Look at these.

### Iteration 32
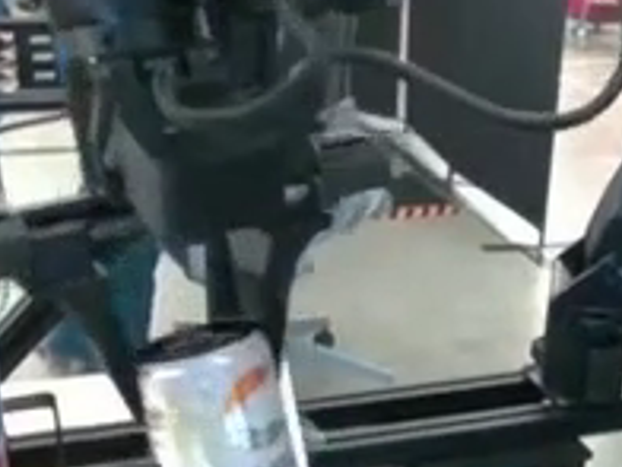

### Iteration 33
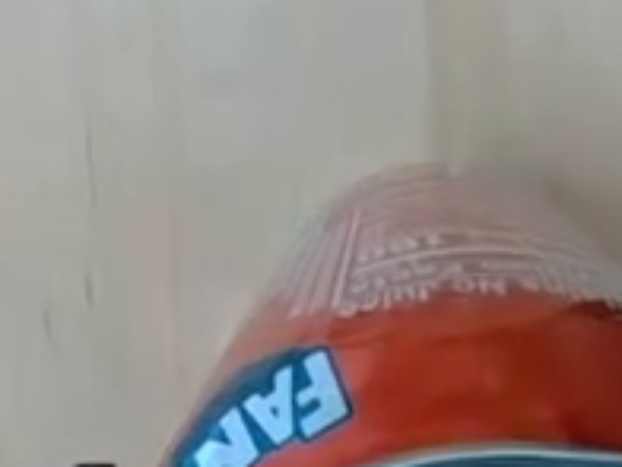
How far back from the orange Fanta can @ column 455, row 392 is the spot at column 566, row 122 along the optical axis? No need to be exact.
0.1 metres.
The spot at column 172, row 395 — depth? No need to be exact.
0.2 metres.
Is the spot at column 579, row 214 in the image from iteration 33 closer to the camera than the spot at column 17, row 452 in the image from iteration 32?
Yes.
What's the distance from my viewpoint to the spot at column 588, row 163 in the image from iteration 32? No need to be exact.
3.7 metres.
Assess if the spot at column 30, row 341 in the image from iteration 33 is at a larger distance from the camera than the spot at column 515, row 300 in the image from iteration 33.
Yes.
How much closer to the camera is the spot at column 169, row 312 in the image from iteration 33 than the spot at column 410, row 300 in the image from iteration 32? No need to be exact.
2.9 metres.
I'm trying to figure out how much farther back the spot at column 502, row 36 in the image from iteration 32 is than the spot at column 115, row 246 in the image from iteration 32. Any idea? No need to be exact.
3.2 metres.
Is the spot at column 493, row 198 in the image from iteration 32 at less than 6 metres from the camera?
Yes.
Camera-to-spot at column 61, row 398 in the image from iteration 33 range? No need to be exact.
0.2 metres.
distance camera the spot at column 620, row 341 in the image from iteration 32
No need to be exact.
0.7 metres.
